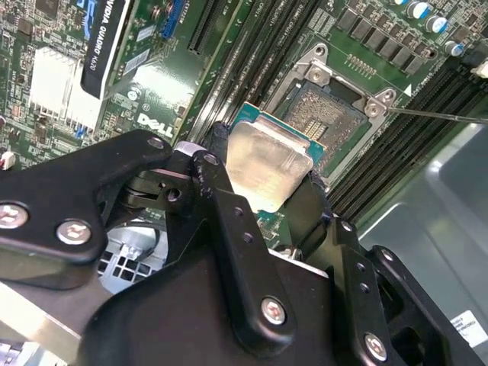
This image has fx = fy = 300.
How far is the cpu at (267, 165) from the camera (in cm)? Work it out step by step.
Real span ≈ 4.1 cm
Opposite edges: (228, 142), (298, 184)
Span in pixels = sqrt((298 - 228)^2 + (184 - 142)^2) = 82 px
Distance = focal length * real span / span in pixels = 300 * 4.1 / 82 = 15.0 cm
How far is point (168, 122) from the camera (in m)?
0.215
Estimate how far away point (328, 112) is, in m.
0.202
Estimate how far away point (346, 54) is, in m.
0.185
